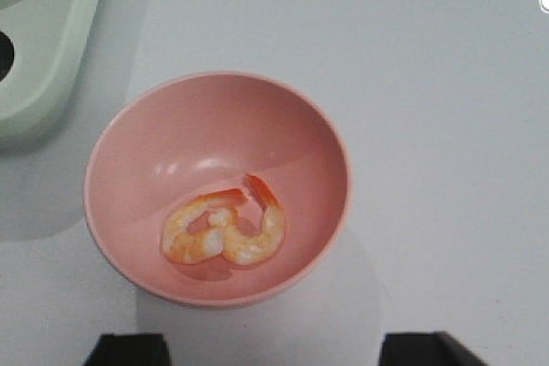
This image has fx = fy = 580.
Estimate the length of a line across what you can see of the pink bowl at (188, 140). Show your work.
Real span ≈ 13.3 cm
Opposite edges: (85, 190), (350, 190)
Apparent span = 350 - 85 = 265 px
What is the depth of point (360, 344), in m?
0.315
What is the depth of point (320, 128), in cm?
30.9
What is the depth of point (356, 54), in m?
0.403
